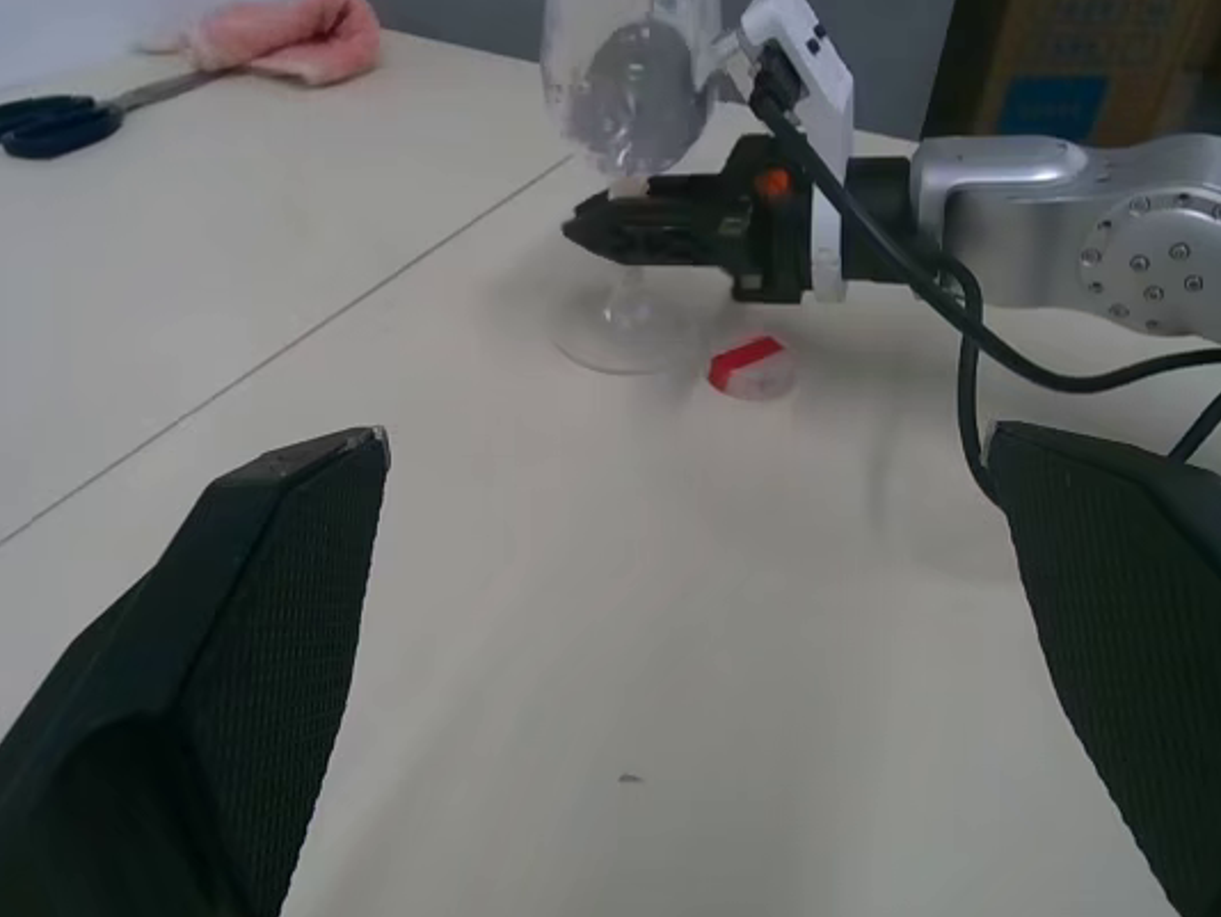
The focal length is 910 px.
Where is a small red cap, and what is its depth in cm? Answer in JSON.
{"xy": [751, 367], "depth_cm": 37.6}
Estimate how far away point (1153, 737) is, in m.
0.073
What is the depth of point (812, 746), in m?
0.251
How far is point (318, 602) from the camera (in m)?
0.080
